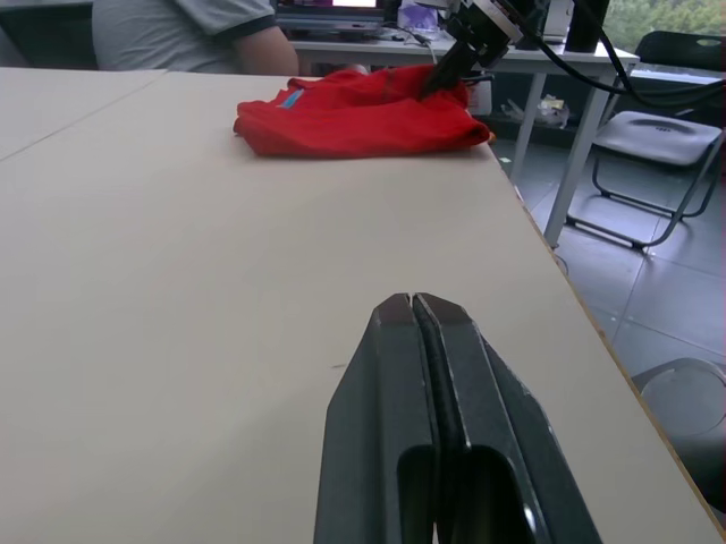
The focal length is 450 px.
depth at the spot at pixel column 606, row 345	0.19 m.
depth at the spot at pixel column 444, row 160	0.37 m.
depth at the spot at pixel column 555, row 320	0.20 m.
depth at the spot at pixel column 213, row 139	0.41 m.
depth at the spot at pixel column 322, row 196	0.30 m.
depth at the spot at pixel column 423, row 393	0.06 m.
